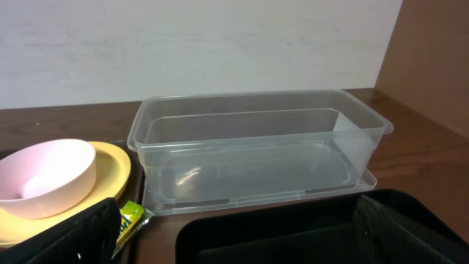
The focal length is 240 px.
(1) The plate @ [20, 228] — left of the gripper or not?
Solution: Yes
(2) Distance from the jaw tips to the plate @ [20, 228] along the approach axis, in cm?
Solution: 12
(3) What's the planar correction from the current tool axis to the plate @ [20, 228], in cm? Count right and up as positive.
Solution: (-24, -14)
